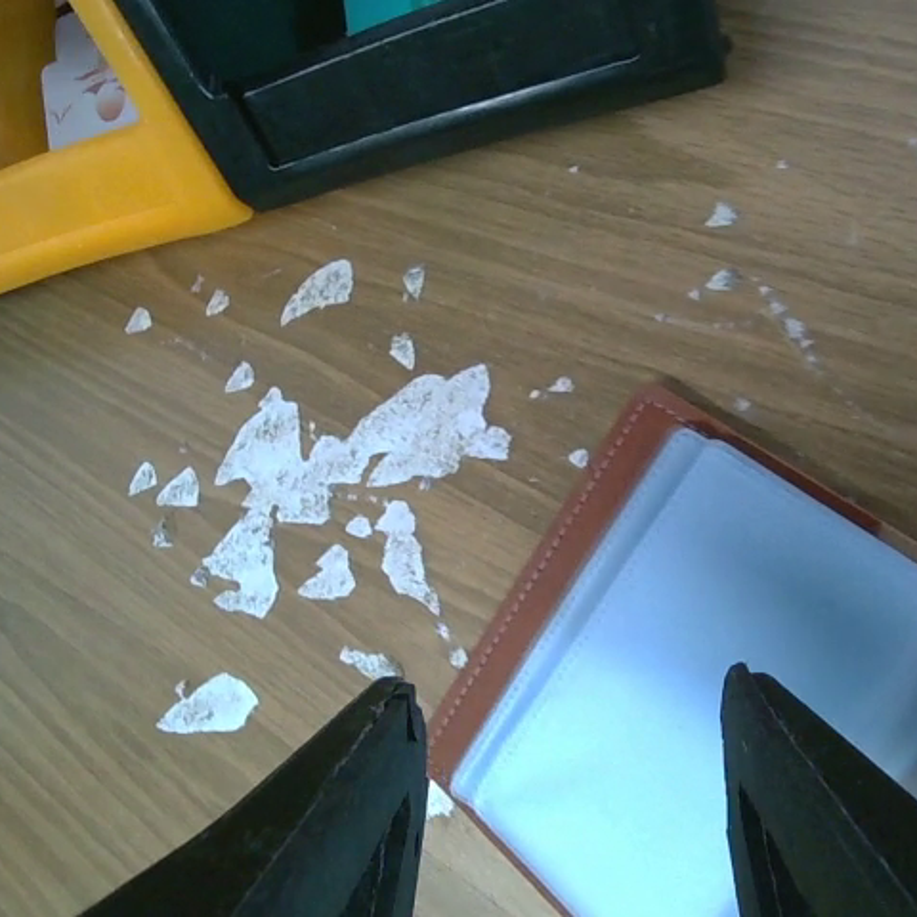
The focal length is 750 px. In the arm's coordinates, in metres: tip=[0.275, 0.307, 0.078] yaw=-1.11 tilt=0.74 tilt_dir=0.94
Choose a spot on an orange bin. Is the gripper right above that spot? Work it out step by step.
Orange bin: pixel (39, 211)
Spot straight below the gripper: (687, 676)
Gap right in the picture: about -0.178 m
Gap up in the picture: about 0.125 m
Picture right, in the arm's axes = (cos(yaw), sin(yaw)) = (cos(-1.11), sin(-1.11)) = (0.445, -0.896)
Picture up, in the arm's axes = (-sin(yaw), cos(yaw)) = (0.896, 0.445)
Move = gap right * picture right + gap up * picture up = -0.178 * (0.445, -0.896) + 0.125 * (0.896, 0.445) = (0.033, 0.215) m
New position = tip + move = (0.275, 0.307) + (0.033, 0.215) = (0.308, 0.522) m
Length of the move = sqrt(0.033^2 + 0.215^2) = 0.218 m
Lined up (within 0.02 m)? 0.218 >= 0.02, so no
